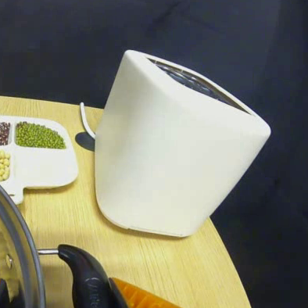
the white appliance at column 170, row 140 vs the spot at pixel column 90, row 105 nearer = white appliance at column 170, row 140
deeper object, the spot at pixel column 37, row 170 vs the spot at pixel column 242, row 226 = spot at pixel column 242, row 226
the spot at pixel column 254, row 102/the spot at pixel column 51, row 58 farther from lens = spot at pixel column 254, row 102
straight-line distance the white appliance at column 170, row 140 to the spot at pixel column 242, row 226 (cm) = 58
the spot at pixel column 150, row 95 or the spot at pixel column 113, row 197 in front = spot at pixel column 150, row 95
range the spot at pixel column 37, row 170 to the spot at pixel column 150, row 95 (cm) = 15
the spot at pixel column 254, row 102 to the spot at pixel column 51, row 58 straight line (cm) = 53
